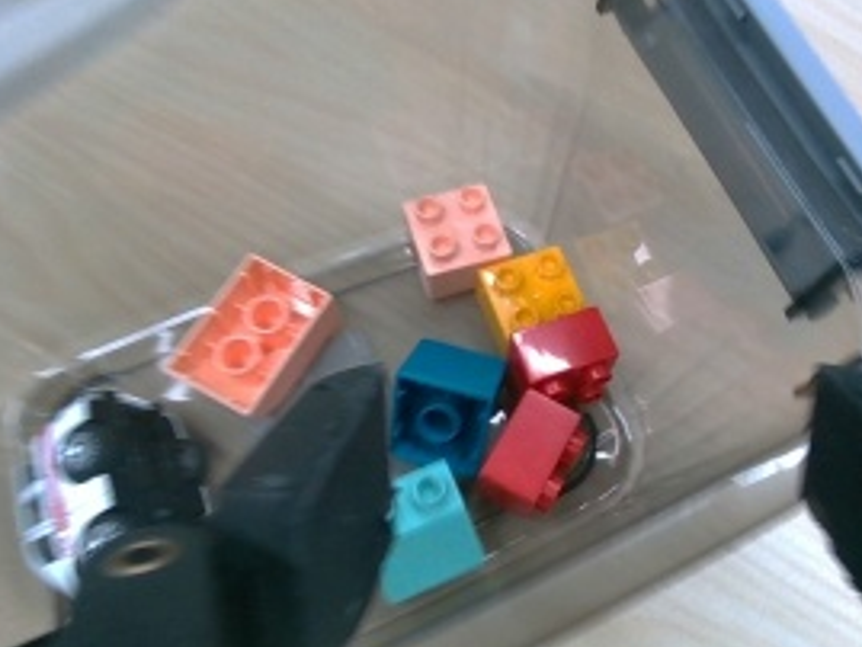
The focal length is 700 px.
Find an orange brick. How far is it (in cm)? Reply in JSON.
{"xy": [248, 350], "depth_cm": 22.7}
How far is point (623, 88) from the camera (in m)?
0.184
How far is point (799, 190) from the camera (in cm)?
14.4
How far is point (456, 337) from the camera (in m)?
0.258
